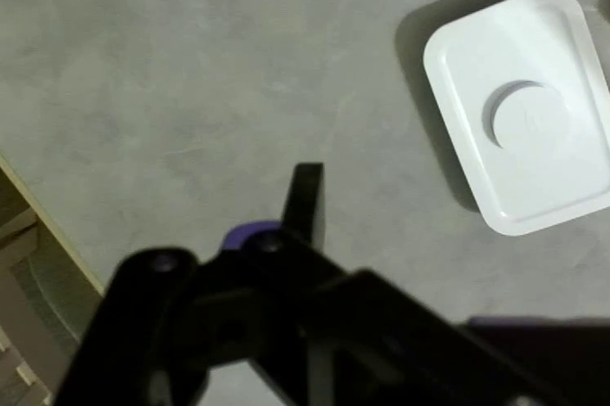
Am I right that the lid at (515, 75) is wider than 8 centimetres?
Yes.
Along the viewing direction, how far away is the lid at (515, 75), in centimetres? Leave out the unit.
39.2
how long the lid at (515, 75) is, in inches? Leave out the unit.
6.2
